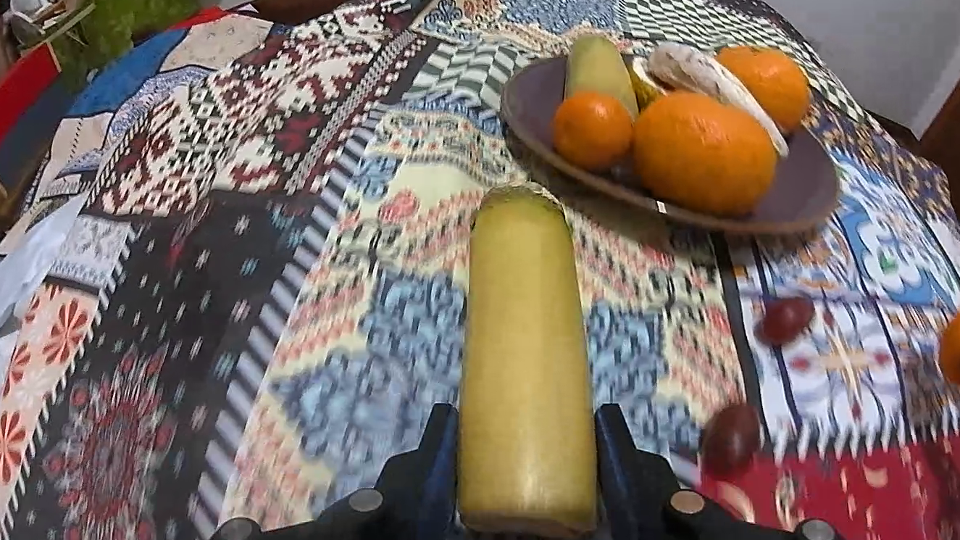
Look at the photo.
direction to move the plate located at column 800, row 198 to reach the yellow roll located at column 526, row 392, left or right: left
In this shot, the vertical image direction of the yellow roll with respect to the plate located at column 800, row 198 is down.
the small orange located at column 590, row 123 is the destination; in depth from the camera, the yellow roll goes farther
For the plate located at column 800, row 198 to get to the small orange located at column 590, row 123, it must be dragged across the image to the left.
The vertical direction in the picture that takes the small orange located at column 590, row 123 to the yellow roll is down.
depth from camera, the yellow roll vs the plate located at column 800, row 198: closer
